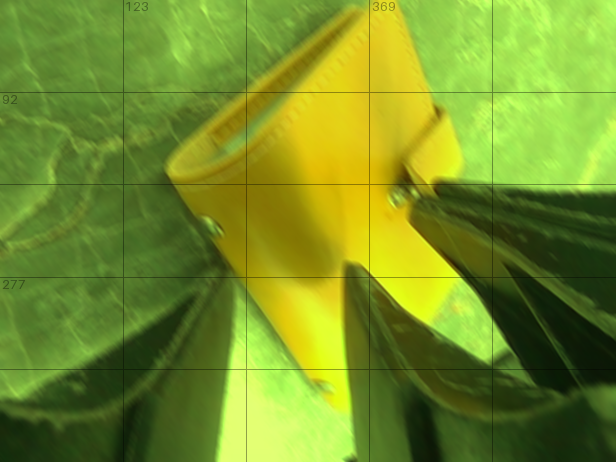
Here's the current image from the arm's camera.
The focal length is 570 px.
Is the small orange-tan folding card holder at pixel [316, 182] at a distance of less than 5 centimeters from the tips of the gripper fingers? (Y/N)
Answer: Y
